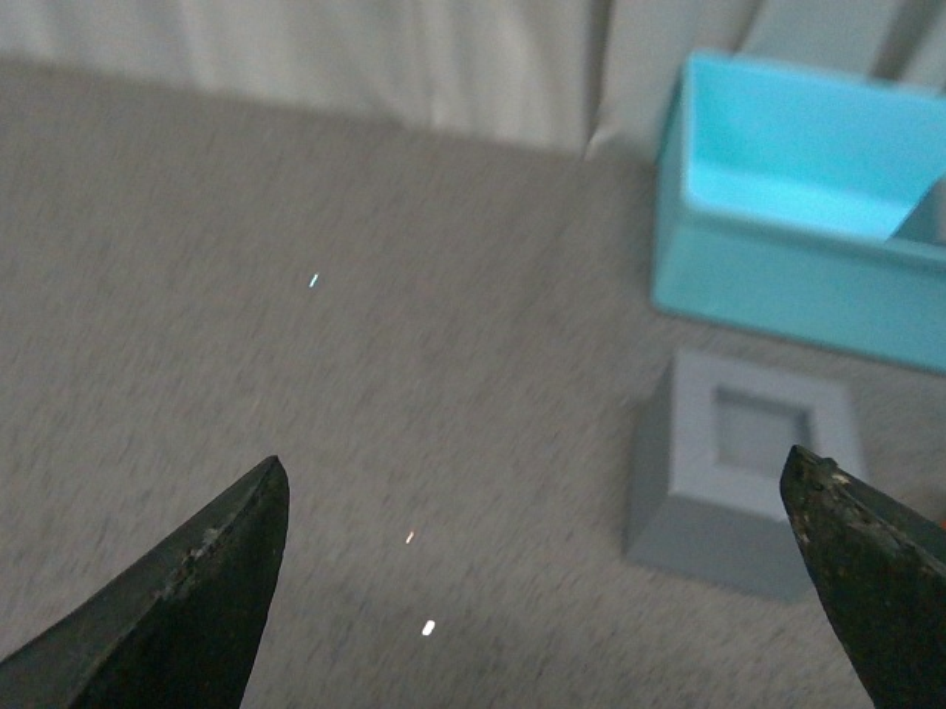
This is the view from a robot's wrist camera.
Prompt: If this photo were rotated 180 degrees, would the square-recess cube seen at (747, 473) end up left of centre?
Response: yes

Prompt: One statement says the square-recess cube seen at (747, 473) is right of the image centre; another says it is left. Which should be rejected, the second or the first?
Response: the second

